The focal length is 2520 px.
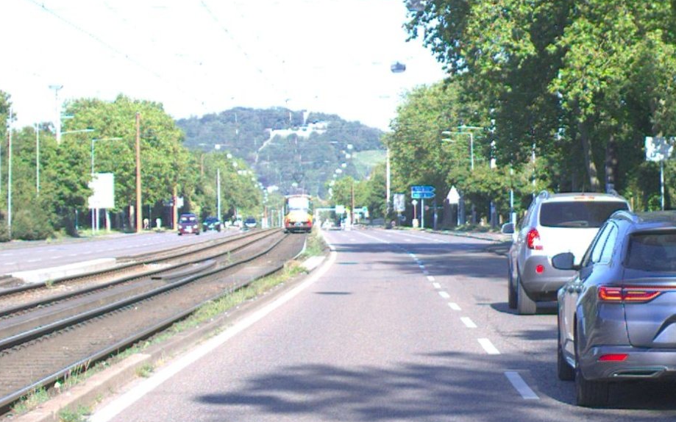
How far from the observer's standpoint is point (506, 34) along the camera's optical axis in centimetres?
7968

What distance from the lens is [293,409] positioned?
1823 centimetres

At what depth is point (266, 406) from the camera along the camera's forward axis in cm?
1852

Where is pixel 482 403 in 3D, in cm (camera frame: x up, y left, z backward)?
(-144, -108, -1893)

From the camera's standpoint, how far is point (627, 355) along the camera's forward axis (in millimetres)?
16997

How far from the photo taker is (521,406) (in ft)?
61.0

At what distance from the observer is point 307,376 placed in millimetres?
21844

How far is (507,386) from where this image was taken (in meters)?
20.7

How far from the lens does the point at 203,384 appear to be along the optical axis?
20845mm

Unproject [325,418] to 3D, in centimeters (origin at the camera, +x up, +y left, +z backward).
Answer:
(-143, 9, -1751)

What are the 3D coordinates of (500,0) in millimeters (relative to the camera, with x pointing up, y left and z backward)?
(6516, -5067, -78471)

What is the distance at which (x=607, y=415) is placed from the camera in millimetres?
17709
